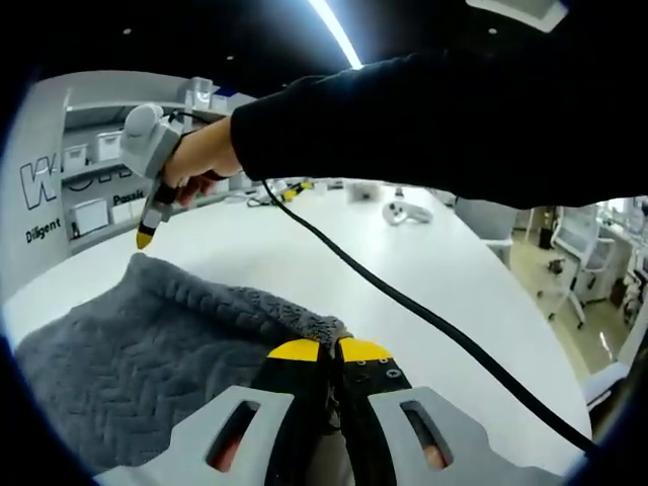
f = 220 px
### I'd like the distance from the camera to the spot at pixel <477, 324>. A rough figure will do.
16 centimetres

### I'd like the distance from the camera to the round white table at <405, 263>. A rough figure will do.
30 centimetres

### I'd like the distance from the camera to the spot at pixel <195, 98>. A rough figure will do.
168 centimetres

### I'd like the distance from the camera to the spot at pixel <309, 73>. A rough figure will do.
297 centimetres

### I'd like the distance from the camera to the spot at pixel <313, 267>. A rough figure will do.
30 centimetres

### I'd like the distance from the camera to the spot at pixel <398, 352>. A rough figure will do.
14 centimetres

